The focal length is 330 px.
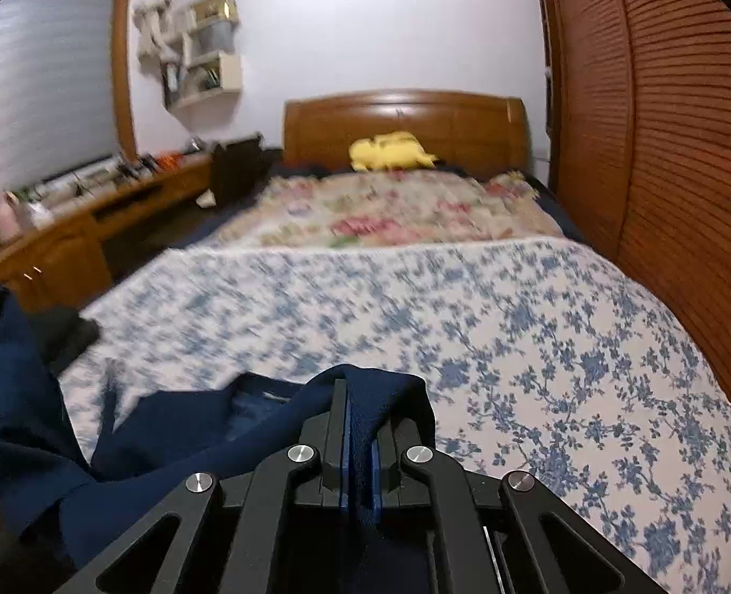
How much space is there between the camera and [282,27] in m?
1.604

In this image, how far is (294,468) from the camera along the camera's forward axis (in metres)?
0.075

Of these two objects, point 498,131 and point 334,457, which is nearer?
point 334,457

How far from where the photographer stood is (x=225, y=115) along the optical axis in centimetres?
194.2

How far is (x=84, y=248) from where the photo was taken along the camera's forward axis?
1.067m

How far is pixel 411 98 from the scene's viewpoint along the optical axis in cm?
168.9

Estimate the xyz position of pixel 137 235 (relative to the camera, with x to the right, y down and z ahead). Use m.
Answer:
(-1.199, -0.333, 1.449)

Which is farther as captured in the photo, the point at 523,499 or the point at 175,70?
the point at 175,70

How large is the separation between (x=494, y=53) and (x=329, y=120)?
1.100 m

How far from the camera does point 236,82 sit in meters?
1.801

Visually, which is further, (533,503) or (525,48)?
(525,48)

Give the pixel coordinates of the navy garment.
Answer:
(175, 434)

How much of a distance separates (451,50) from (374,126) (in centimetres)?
69.6

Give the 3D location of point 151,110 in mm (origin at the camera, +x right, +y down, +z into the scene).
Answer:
(-1496, -1334, 1722)

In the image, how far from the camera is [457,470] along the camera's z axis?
7.5cm

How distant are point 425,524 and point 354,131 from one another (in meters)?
2.015

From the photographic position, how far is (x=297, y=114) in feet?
6.052

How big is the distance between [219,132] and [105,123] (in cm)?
84.4
